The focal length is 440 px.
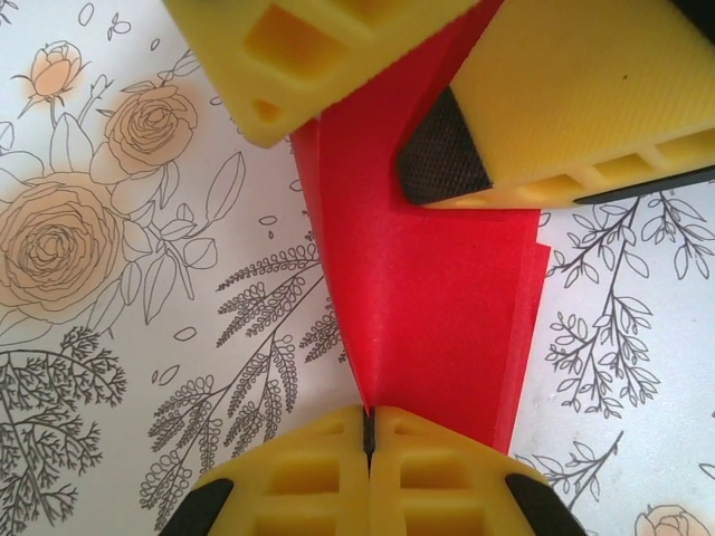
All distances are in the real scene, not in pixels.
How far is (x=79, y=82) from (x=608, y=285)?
15.6 cm

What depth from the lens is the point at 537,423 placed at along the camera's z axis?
95mm

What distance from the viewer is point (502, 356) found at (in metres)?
0.10

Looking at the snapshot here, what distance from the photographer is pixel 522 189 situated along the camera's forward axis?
88 millimetres

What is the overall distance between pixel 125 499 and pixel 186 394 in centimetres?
2.6

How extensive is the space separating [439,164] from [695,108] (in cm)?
4.6

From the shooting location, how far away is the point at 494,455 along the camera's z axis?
0.225 ft

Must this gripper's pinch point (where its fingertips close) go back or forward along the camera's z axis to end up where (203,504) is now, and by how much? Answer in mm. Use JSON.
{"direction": "back", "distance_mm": 37}

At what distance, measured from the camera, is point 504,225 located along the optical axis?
10.3 centimetres

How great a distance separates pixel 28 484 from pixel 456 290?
0.358 feet

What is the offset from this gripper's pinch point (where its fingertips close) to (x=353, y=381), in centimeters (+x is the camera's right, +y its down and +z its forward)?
(-0.4, -0.8, 0.7)

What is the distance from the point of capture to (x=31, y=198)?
120 mm

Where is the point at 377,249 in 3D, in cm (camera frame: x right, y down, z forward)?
(0.4, -0.4, 10.2)

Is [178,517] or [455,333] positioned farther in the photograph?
[455,333]

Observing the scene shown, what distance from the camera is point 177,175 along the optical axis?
11.8 cm

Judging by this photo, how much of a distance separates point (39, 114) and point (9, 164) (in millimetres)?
17

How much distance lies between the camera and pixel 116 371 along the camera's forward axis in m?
0.10

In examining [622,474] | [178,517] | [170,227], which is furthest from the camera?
[170,227]

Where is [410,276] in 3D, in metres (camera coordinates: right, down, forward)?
(0.011, 0.002, 0.102)

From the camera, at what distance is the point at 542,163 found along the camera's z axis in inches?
2.96

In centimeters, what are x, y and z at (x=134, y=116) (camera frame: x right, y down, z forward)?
(-6.5, -4.4, 12.4)

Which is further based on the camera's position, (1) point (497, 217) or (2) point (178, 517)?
(1) point (497, 217)

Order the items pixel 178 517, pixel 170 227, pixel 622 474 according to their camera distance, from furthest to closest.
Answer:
pixel 170 227 > pixel 622 474 > pixel 178 517

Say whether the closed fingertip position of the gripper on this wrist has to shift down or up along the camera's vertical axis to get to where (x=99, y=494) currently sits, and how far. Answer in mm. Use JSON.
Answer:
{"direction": "down", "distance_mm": 17}

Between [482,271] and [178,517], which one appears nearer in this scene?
[178,517]

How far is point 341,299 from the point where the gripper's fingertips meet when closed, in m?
0.03
